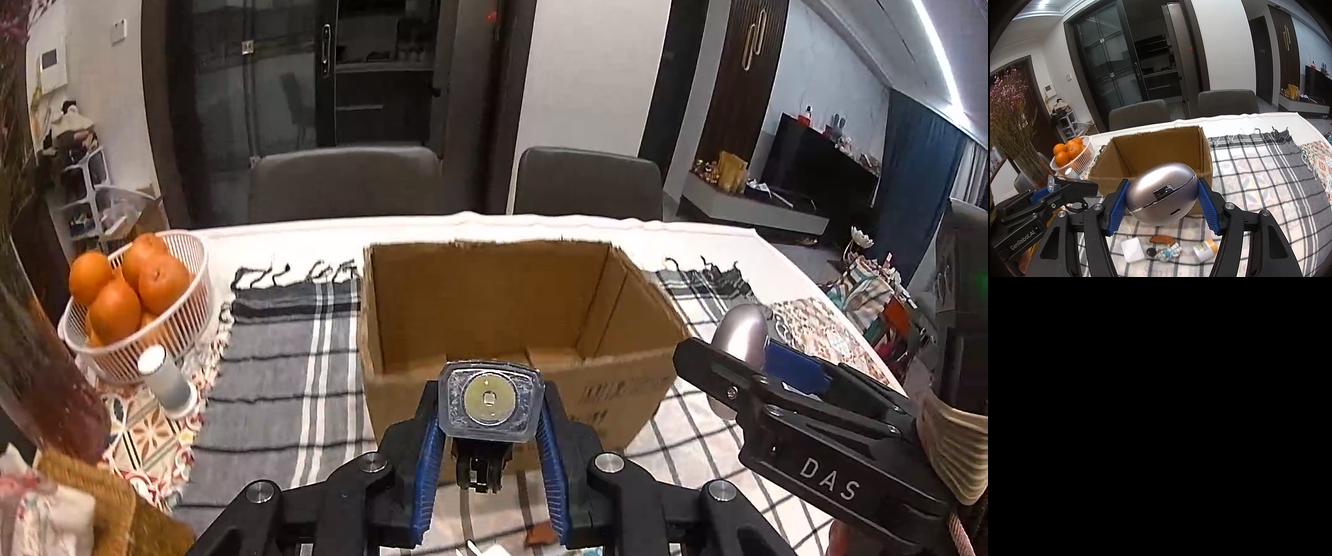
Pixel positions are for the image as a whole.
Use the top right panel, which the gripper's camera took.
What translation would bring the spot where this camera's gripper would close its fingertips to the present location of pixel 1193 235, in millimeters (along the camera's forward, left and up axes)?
(103, -64, -156)

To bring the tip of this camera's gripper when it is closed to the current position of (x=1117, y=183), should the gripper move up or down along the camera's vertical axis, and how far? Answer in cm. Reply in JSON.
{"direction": "down", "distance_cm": 2.8}

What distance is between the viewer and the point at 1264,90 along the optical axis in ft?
7.234

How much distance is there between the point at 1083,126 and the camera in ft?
5.204

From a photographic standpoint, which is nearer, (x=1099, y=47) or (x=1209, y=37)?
(x=1209, y=37)

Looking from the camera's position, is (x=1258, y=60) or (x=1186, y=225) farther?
(x=1258, y=60)

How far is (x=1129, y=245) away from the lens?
0.219 meters

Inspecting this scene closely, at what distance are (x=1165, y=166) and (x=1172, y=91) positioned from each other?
339.3 cm

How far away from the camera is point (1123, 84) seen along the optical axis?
144.1 cm

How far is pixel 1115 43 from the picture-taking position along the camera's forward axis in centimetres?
111.5

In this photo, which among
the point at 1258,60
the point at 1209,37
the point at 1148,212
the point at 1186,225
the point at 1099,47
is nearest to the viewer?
the point at 1148,212

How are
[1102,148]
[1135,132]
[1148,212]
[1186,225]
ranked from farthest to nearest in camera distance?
[1135,132] > [1102,148] > [1186,225] > [1148,212]

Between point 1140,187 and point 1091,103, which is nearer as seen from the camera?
point 1140,187

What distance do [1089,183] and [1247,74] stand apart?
1.627 meters

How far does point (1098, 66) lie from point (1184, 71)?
1.078 m

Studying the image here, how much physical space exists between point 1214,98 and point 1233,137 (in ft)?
0.961

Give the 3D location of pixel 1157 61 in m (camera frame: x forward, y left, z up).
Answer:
(2.978, 0.145, 2.268)

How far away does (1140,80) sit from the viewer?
1.387 m

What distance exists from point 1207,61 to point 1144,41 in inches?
93.83

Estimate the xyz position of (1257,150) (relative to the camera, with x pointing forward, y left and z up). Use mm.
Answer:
(374, -330, -13)

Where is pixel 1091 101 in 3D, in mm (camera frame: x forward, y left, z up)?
(1550, 989, 630)

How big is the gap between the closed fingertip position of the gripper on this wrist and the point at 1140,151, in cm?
23.2

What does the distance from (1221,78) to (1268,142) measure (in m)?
1.090

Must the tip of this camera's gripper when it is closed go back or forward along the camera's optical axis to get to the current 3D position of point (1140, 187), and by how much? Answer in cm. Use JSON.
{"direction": "back", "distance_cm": 3.5}

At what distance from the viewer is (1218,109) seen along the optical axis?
0.646m

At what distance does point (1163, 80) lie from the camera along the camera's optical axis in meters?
3.036

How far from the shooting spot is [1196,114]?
1.729m
